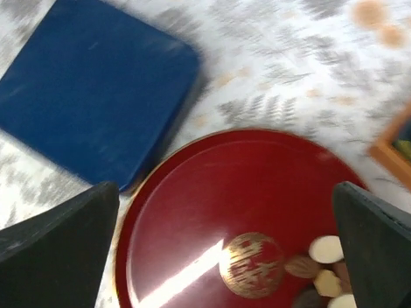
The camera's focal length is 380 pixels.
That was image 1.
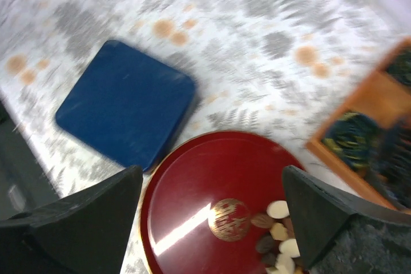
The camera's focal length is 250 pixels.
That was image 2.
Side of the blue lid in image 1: left.
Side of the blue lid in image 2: left.
